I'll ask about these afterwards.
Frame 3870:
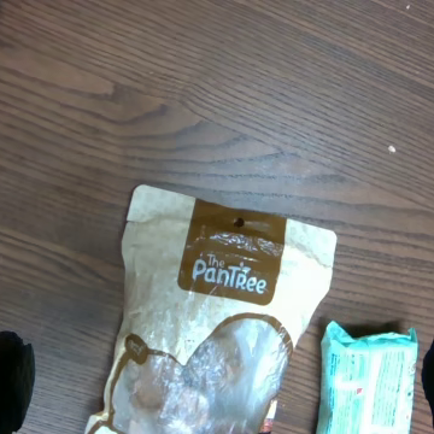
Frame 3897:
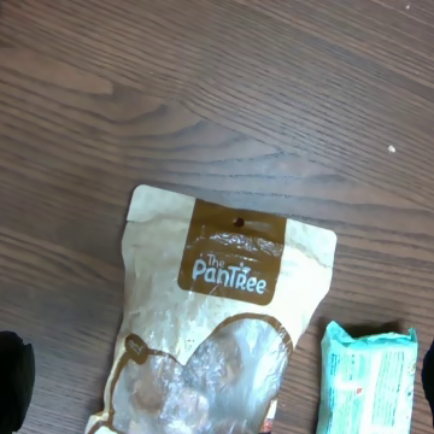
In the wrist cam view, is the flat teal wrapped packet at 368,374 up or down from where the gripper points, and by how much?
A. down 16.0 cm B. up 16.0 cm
A. down 16.0 cm

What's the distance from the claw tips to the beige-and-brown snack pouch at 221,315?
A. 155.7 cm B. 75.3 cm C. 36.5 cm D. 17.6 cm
D. 17.6 cm

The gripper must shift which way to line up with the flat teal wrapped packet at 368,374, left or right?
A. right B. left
A. right

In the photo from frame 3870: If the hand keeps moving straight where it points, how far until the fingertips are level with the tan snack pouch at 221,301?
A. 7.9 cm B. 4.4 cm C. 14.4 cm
C. 14.4 cm

